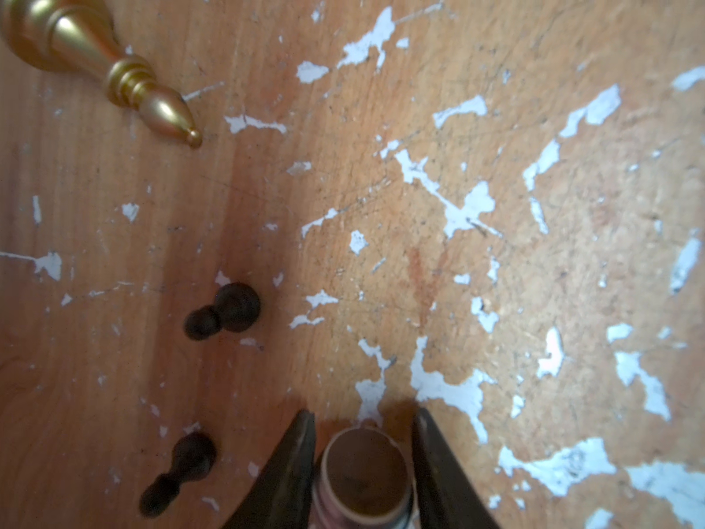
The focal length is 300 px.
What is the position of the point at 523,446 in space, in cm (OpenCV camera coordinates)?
(5.2, 5.2, 9.0)

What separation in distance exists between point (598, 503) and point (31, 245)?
214 mm

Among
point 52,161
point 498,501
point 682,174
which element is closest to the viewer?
point 682,174

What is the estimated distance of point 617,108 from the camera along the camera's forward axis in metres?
0.074

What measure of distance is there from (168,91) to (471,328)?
11.4 centimetres

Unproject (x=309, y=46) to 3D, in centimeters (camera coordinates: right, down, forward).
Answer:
(-1.3, -6.2, 8.9)

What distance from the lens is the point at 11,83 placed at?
0.114 metres

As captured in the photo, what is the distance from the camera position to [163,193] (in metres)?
0.105

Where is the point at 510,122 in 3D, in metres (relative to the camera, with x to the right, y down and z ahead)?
(0.044, -0.037, 0.080)

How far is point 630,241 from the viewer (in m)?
0.077

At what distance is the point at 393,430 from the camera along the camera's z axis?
98 mm

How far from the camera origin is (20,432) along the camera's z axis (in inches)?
5.25

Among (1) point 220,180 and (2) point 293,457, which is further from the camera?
(1) point 220,180

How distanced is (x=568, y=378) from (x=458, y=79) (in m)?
0.086

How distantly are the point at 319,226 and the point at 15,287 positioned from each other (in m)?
0.131

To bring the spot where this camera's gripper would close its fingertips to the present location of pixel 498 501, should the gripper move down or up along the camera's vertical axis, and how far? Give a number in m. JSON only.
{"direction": "down", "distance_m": 0.021}

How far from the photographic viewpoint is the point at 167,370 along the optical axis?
0.373 ft

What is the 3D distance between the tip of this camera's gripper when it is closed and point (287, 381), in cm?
2.9

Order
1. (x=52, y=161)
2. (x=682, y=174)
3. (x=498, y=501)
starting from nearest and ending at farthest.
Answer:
(x=682, y=174), (x=498, y=501), (x=52, y=161)

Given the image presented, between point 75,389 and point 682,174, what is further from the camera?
point 75,389

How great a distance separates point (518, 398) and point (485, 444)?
1.7cm

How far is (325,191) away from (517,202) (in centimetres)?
5.6

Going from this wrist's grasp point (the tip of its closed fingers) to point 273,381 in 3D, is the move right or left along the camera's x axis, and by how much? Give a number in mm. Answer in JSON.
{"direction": "left", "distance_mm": 30}

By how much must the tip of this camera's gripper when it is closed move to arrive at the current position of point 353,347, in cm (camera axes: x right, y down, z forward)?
(-0.3, -2.3, 0.1)

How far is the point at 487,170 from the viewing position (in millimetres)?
83

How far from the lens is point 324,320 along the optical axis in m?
0.098
